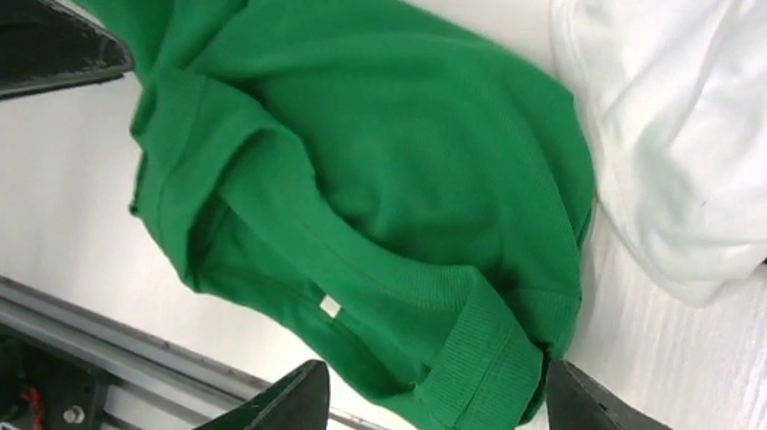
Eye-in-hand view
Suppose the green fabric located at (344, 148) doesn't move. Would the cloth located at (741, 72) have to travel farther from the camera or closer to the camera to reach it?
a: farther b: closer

a: farther

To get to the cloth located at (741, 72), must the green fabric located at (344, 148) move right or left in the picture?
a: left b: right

b: right

